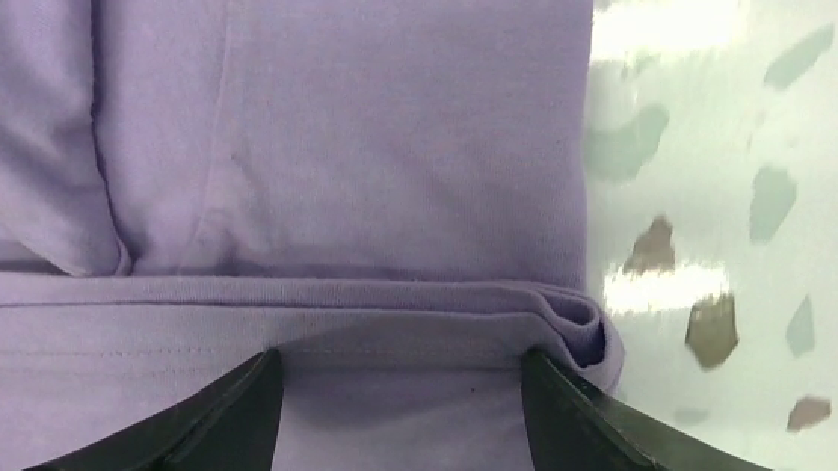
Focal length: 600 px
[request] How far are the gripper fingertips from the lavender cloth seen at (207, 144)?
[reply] About 0.071 meters
